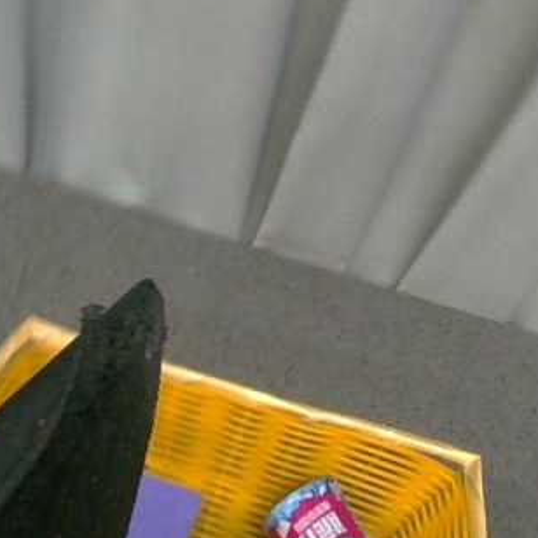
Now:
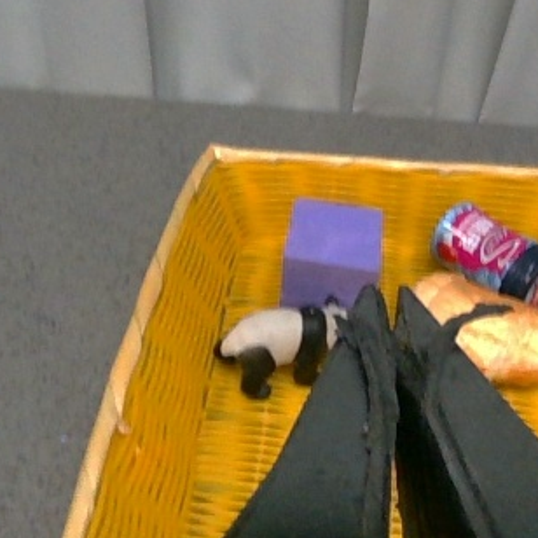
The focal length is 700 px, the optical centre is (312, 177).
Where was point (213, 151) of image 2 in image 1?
[32, 326]
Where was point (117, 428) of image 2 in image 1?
out of view
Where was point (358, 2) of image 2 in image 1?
[282, 136]
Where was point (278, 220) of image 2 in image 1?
hidden
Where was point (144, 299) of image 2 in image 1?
out of view
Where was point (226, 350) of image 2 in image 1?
out of view
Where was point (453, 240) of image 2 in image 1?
[288, 533]
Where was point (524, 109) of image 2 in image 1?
[451, 291]
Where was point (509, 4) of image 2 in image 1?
[458, 185]
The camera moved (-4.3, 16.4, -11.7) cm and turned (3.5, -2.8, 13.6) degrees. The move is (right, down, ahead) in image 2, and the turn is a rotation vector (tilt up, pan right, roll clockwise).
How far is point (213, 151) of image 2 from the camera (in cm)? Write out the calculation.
Same point in image 1: (32, 326)
Lens distortion: small
Corrected for the turn = (32, 326) rotated by (-3.5, 2.8, -13.6) degrees = (114, 426)
Shift in y = 426 - 151 = 275 px
Pixels from centre = 426 - 177 = 249 px
Depth = (focal length * move down - pixels from centre * move ahead) / shift = (700 * 16.4 - 249 * (-11.7)) / 275 = (11480 - (-2913.3)) / 275 = 14393.3 / 275 = 52.3 cm
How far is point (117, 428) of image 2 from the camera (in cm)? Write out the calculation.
Same point in image 1: out of view, so can't triangulate
Depth by eye ≈ 31.7 cm
